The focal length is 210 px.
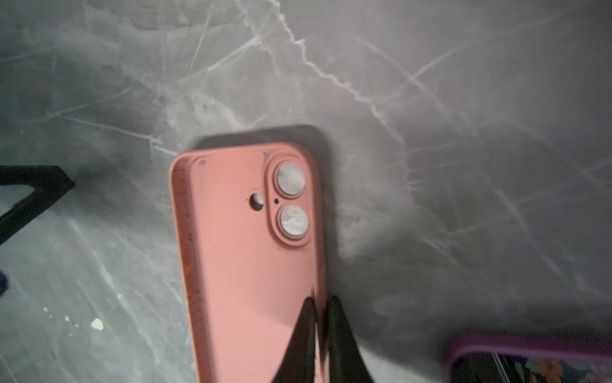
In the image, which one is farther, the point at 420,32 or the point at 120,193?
the point at 120,193

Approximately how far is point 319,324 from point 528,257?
81mm

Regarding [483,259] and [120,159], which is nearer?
[483,259]

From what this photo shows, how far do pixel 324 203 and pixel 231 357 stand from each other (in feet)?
0.323

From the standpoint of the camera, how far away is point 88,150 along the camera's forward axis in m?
0.132

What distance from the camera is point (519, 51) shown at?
0.222 ft

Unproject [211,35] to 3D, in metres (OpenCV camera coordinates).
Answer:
(-0.050, -0.064, 0.098)

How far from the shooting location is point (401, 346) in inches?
3.56

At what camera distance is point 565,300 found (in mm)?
72

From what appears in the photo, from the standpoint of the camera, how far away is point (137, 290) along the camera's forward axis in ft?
0.443

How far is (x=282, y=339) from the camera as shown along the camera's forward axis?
0.105 meters

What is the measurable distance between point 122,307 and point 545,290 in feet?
0.732

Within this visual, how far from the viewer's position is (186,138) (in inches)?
4.30

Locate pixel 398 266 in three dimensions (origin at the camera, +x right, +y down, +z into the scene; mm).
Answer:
(32, 31, 87)

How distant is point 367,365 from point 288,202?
0.077 metres

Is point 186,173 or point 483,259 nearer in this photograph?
point 483,259

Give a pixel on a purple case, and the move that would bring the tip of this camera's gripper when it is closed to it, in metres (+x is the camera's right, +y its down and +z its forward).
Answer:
[530, 345], offset (0.071, 0.000, -0.023)

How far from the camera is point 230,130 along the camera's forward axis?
101mm
